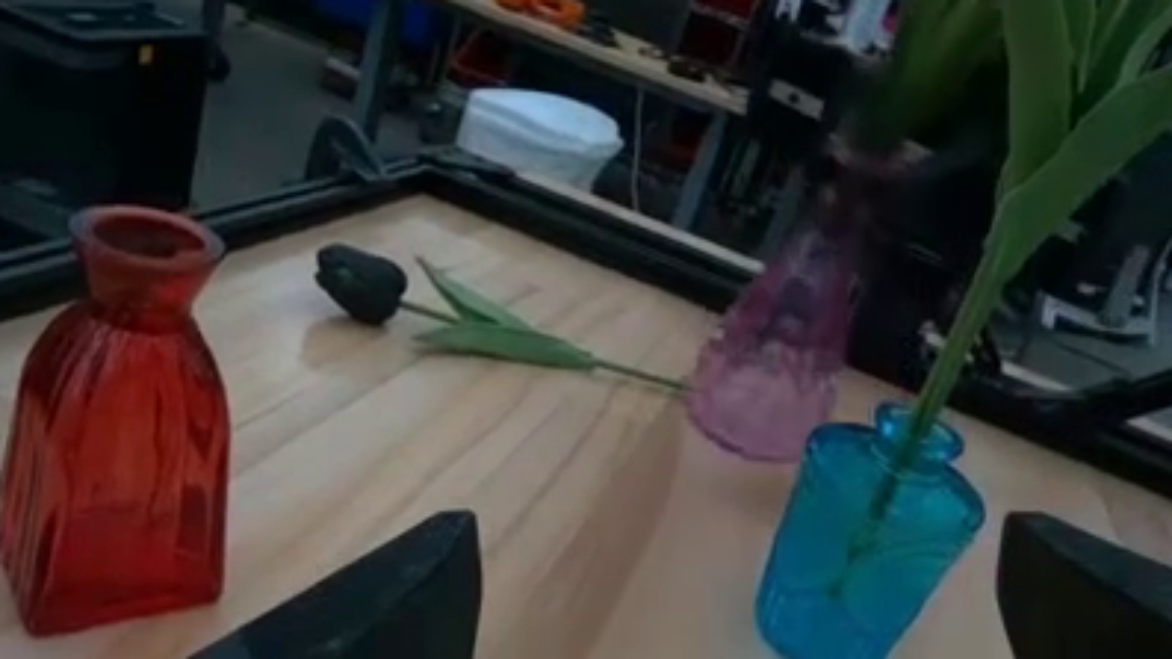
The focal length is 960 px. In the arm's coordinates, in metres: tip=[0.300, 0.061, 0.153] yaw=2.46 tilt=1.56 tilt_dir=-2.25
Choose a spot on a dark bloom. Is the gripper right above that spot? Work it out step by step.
Dark bloom: at (358, 285)
Where the gripper would land: below the image
Gap right in the image: about -0.138 m
Gap up in the image: about 0.380 m
Image right, in the arm's axes = (cos(yaw), sin(yaw)) = (cos(2.46), sin(2.46)) = (-0.777, 0.630)
Image up, in the arm's axes = (-sin(yaw), cos(yaw)) = (-0.630, -0.777)
Move = gap right * image right + gap up * image up = -0.138 * (-0.777, 0.630) + 0.380 * (-0.630, -0.777) = (-0.132, -0.382) m
Target = tip + move = (0.300, 0.061) + (-0.132, -0.382) = (0.168, -0.321) m
Length of the move = sqrt((-0.132)^2 + (-0.382)^2) = 0.404 m
Lined up (within 0.02 m)? 0.404 >= 0.02, so no
